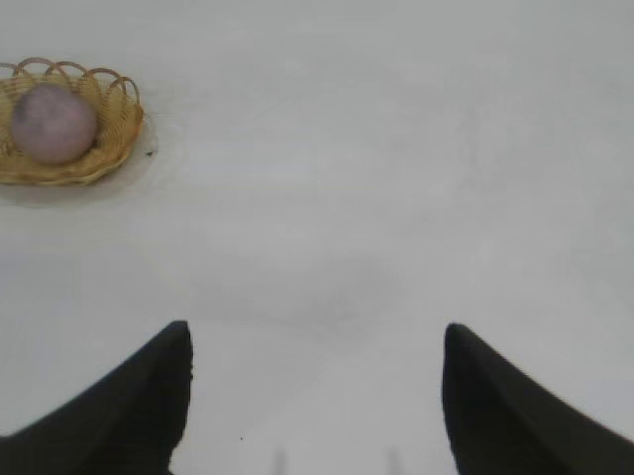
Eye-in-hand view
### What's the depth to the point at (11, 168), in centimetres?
It's roughly 39.0 cm from the lens.

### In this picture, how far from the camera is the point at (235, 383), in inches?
Its depth is about 12.8 in.

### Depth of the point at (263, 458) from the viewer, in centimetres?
It's 30.5 cm away.

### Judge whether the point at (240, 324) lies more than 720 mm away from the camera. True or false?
False

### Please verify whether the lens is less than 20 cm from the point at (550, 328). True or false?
False

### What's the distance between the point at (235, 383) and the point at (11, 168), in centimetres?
Just about 24.0 cm.

